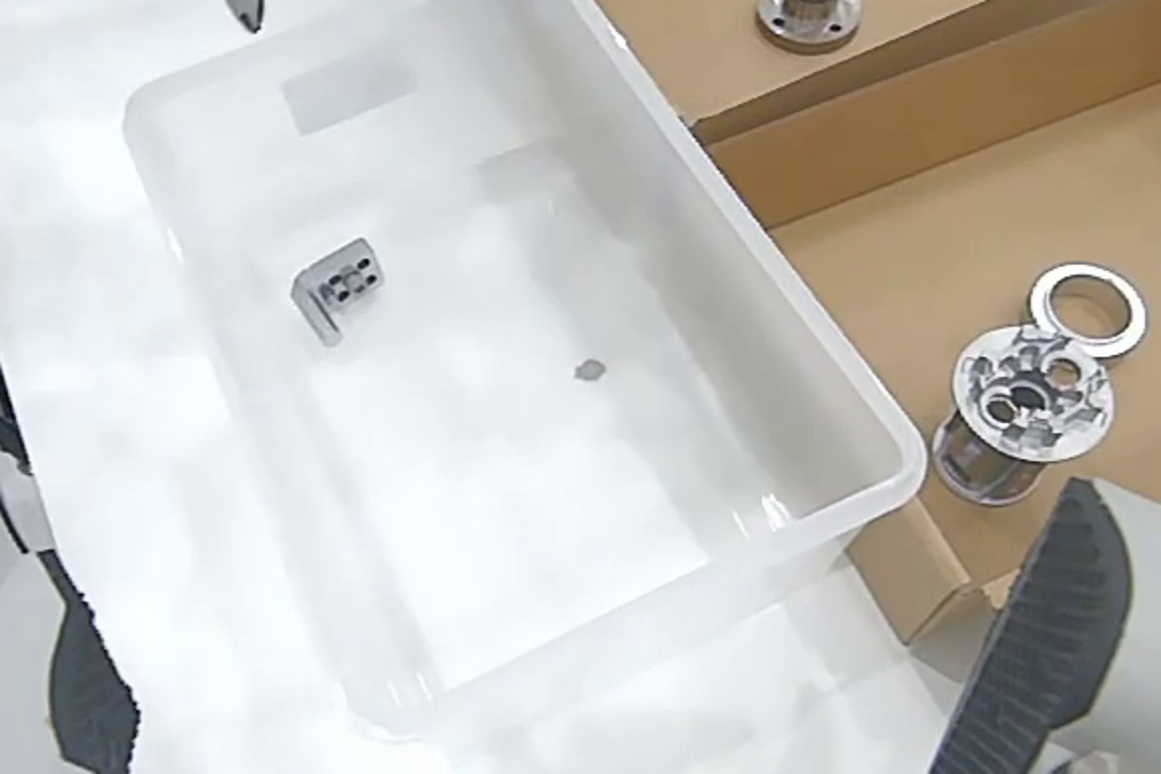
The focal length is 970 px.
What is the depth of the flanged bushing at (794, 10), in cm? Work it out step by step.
Actual size ≈ 5.8 cm
Endpoints: (756, 10), (861, 10)
Size in the image = 861 − 756 = 105 px
Distance from the camera = focal length × actual size / size in the image = 970 × 5.8 / 105 = 53.6 cm
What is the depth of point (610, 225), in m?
0.457
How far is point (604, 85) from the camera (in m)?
0.405
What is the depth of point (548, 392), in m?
0.422
